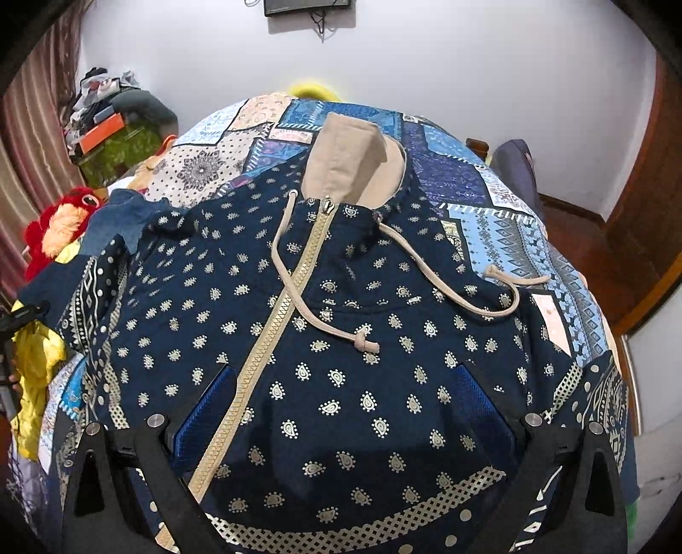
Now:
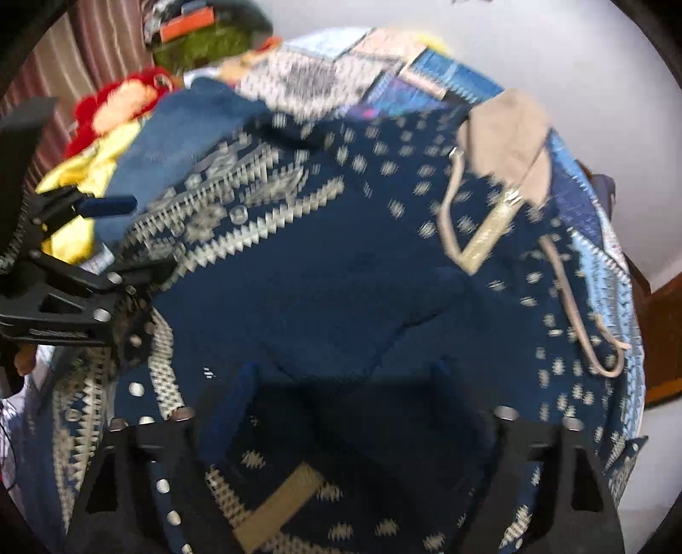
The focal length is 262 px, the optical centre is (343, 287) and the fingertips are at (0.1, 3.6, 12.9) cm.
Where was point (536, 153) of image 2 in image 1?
[359, 160]
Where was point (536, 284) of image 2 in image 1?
[382, 267]
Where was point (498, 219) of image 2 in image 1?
[320, 229]
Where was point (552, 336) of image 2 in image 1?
[413, 304]
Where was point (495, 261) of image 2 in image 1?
[323, 265]
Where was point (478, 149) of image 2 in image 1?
[307, 179]
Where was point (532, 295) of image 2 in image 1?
[378, 278]
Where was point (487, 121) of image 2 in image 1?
[315, 152]
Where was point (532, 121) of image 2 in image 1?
[346, 136]
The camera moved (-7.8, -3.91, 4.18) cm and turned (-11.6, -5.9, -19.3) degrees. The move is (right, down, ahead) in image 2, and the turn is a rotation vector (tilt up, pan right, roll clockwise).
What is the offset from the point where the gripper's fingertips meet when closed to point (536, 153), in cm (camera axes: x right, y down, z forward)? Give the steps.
Match in image 1: (359, 160)
Lens distortion: too large to triangulate
Depth ≈ 16.2 cm
Right of the camera ≈ 17.1 cm
Down from the camera ≈ -11.9 cm
Offset = (right, down, depth) − fingertips = (17.1, -11.9, 16.2) − (0.1, 3.6, 12.9) = (17.0, -15.5, 3.3) cm
Between the fingers? no
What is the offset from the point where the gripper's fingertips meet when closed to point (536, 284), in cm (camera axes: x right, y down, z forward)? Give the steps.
Match in image 1: (382, 267)
Lens distortion: too large to triangulate
Depth ≈ 15.2 cm
Right of the camera ≈ 14.0 cm
Down from the camera ≈ -0.2 cm
Offset = (right, down, depth) − fingertips = (14.0, -0.2, 15.2) − (0.1, 3.6, 12.9) = (13.9, -3.8, 2.3) cm
Between the fingers? no
